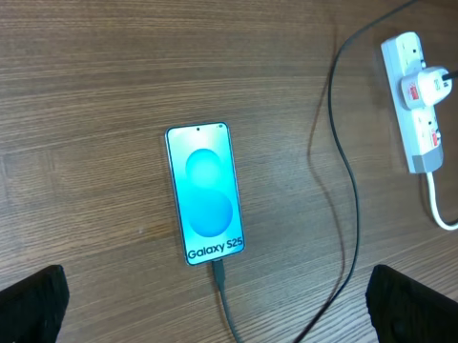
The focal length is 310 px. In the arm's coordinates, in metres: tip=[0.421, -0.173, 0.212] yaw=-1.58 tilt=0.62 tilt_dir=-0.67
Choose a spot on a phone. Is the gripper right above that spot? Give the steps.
Phone: at (198, 147)
Spot straight below the gripper: (125, 210)
Offset right in the image ≈ 0.072 m
Offset up in the image ≈ 0.065 m
Image right, in the arm's axes = (cos(yaw), sin(yaw)) = (cos(-1.58), sin(-1.58)) = (-0.009, -1.000)
Image up, in the arm's axes = (-sin(yaw), cos(yaw)) = (1.000, -0.009)
Move = offset right × image right + offset up × image up = 0.072 × (-0.009, -1.000) + 0.065 × (1.000, -0.009) = (0.064, -0.073) m
New position = tip + move = (0.421, -0.173) + (0.064, -0.073) = (0.485, -0.246) m
Length of the move = √(0.064² + (-0.073)²) = 0.097 m
Lined up (within 0.02 m)? 0.097 ≥ 0.02, so no
